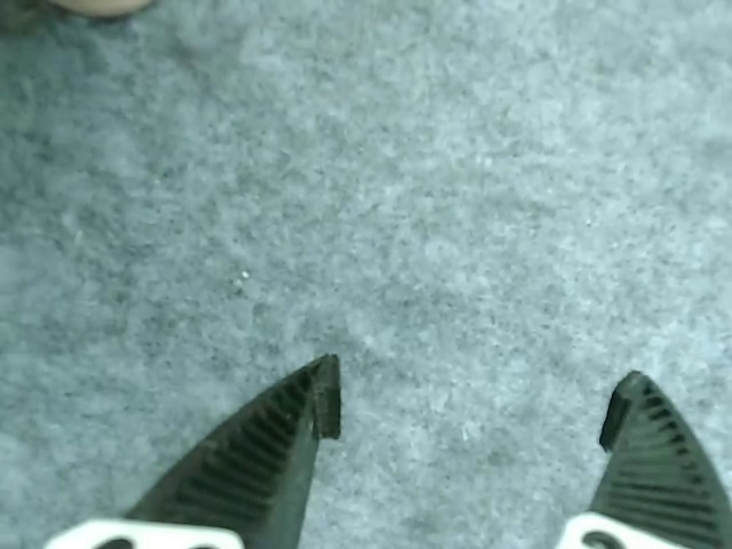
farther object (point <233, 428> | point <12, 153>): point <12, 153>
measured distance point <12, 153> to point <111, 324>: 2 inches
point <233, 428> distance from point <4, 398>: 3 inches
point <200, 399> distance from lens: 5 inches
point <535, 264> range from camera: 5 inches
